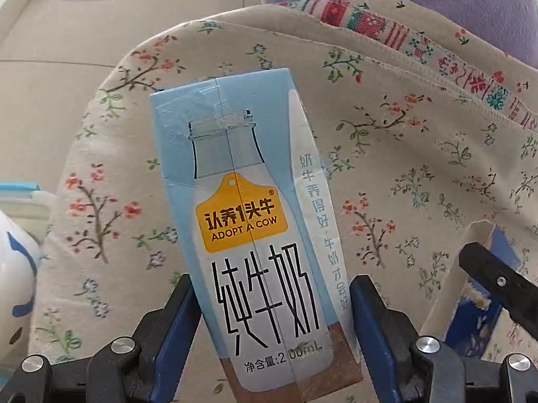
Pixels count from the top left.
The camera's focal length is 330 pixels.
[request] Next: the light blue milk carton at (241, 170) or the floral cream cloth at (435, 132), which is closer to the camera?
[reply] light blue milk carton
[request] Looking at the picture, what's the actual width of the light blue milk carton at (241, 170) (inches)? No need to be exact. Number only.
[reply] 2
